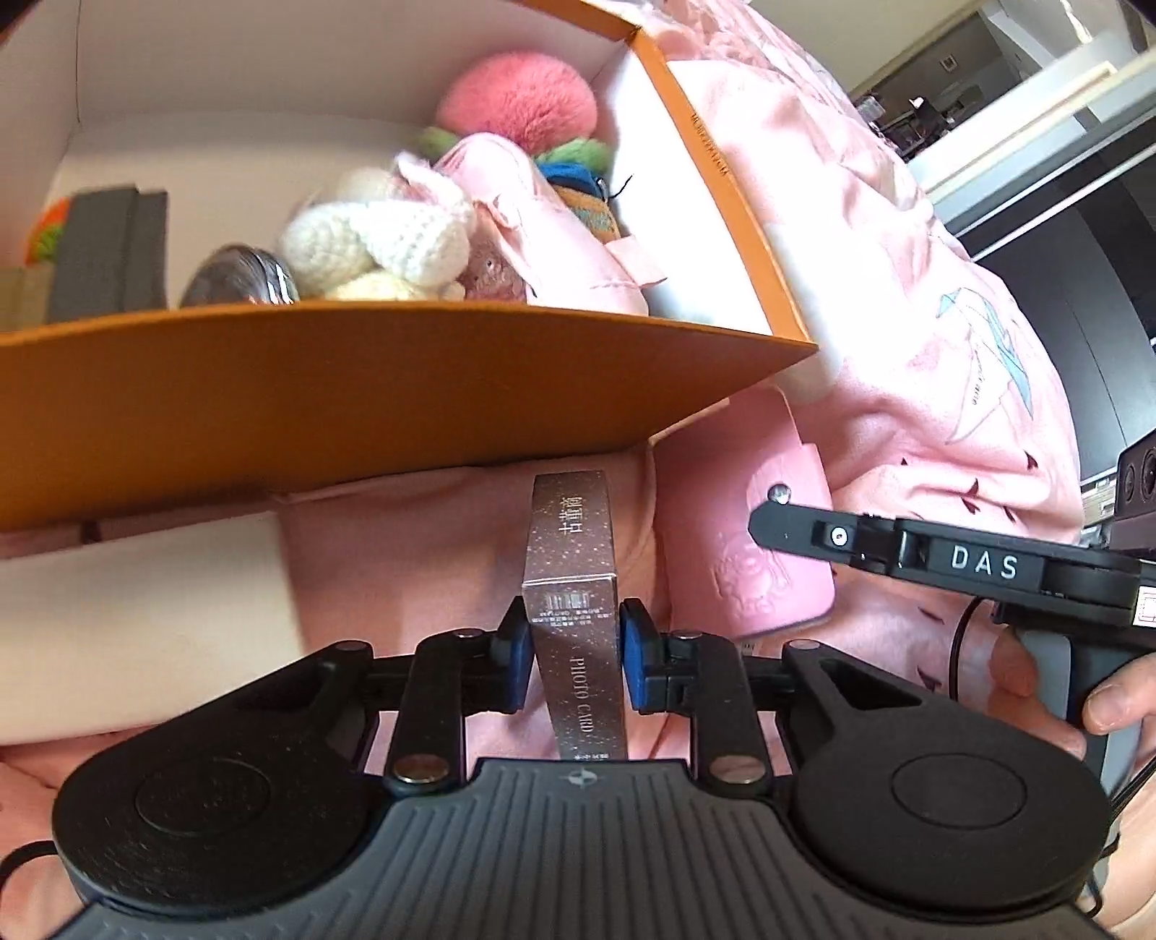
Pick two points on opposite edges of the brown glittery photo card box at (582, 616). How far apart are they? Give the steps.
True size ≈ 2.1 cm
Edge pixels: (530, 621), (617, 614)
Size in pixels = √((617 − 530)² + (621 − 614)²) = 87 px
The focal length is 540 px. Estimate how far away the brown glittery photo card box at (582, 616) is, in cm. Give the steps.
Depth = focal length × true size ÷ size in pixels = 540 × 2.1 ÷ 87 = 13.0 cm
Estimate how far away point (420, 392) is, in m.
0.135
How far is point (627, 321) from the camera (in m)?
0.128
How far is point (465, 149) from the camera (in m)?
0.191
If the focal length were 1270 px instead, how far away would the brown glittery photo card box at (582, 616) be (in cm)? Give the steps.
Depth = focal length × true size ÷ size in pixels = 1270 × 2.1 ÷ 87 = 30.7 cm
